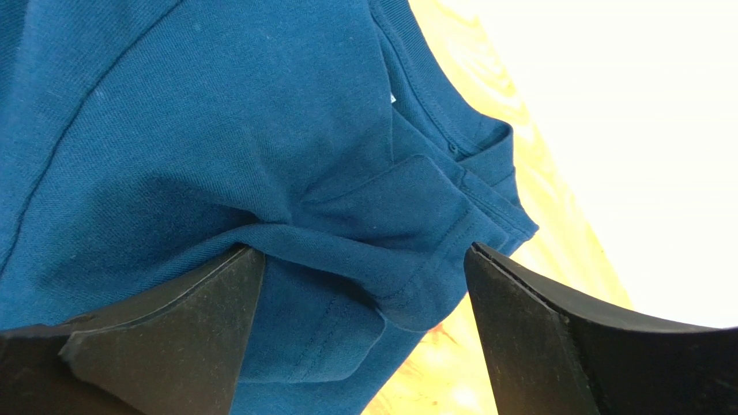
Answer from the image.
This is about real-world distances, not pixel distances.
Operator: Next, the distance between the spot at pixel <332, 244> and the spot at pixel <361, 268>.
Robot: 0.7 inches
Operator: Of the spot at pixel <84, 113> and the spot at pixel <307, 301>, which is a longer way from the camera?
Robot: the spot at pixel <307, 301>
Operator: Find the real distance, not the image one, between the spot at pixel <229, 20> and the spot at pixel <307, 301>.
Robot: 4.4 inches
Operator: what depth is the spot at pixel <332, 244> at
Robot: 6.1 inches
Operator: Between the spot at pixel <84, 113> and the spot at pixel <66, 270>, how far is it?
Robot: 2.0 inches
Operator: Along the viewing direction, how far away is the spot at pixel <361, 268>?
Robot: 6.3 inches
